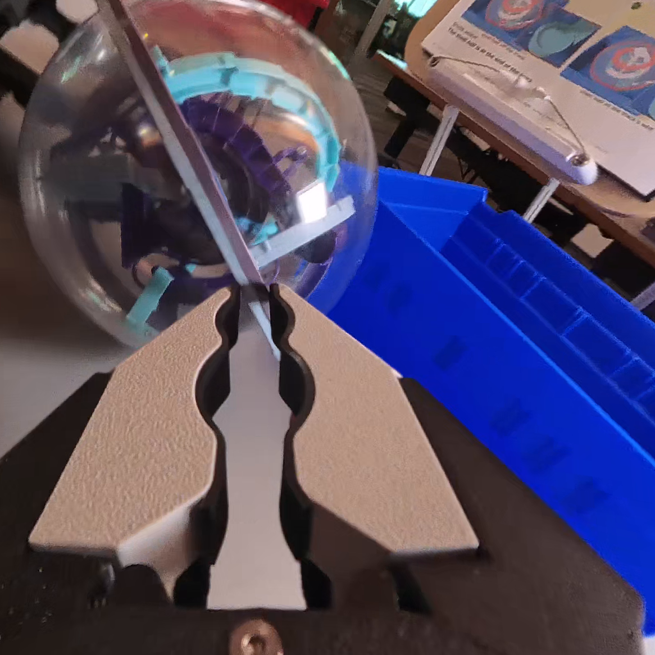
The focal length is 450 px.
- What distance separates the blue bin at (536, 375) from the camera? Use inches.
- 9.6 inches
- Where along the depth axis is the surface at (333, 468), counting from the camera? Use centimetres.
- 7.6 centimetres
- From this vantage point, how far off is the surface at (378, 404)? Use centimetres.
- 9.0 centimetres
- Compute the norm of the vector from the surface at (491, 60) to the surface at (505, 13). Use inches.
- 2.0 inches
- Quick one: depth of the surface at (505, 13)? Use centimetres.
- 49.2 centimetres
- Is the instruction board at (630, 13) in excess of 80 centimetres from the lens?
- nope
